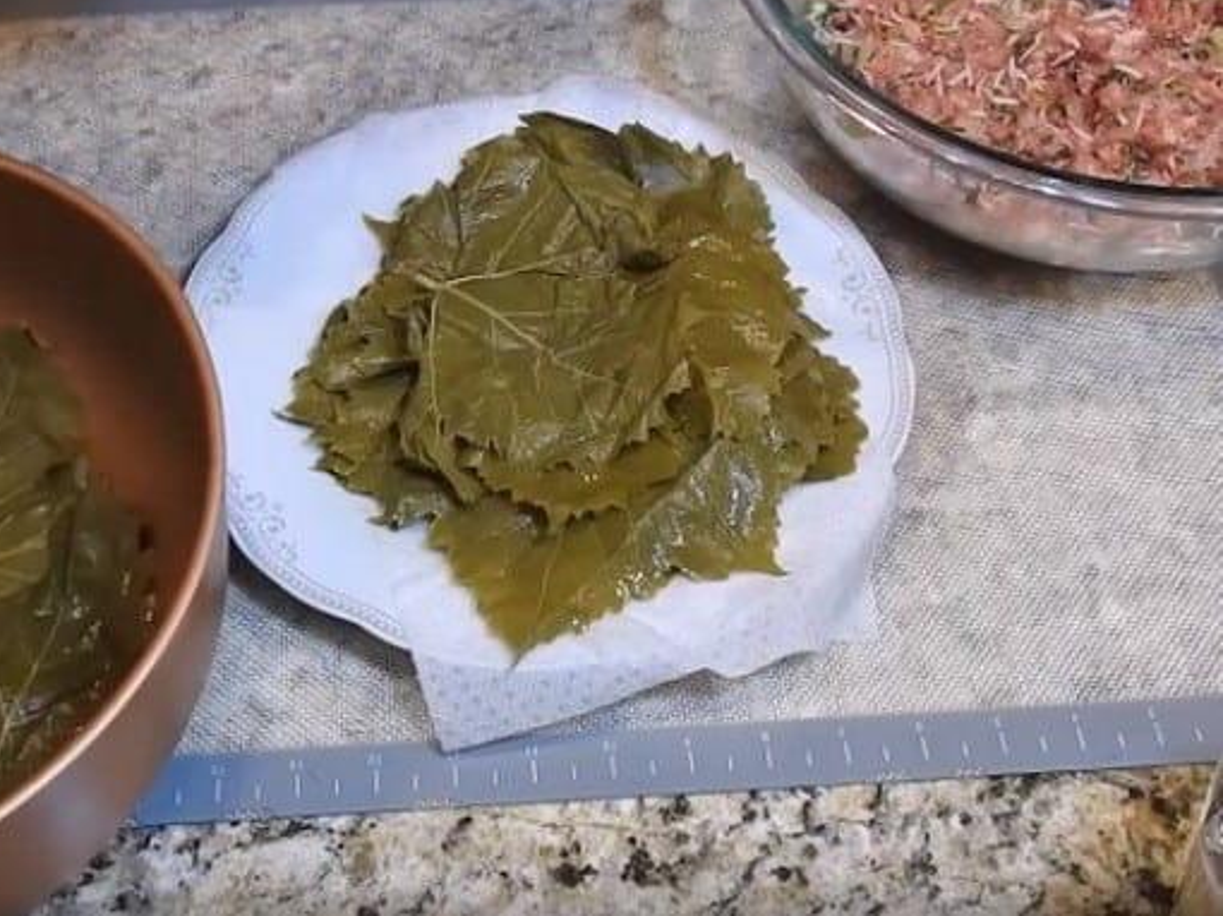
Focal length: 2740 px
Quick one: is the white ceramic plate at (339, 257) under 100 mm wide?
Answer: no
Camera-to-white ceramic plate at (339, 257) range? Give it in millimeters. Digits only.
Answer: 1032
